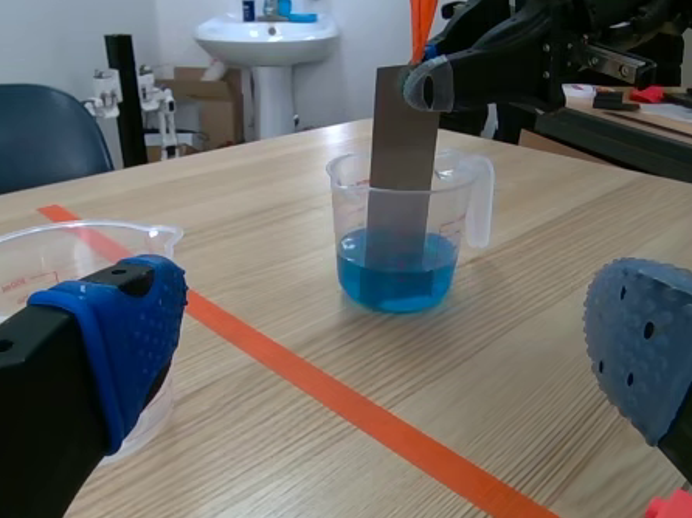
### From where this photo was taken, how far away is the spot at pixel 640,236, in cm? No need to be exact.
About 53 cm from the camera.

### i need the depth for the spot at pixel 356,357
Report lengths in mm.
Somewhere near 346 mm.

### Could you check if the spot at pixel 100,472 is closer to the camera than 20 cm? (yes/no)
no

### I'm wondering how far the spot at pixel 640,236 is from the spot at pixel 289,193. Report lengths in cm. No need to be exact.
It's about 32 cm.

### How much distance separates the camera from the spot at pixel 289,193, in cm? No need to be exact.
The camera is 61 cm from the spot at pixel 289,193.

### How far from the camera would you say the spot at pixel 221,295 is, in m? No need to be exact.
About 0.41 m from the camera.

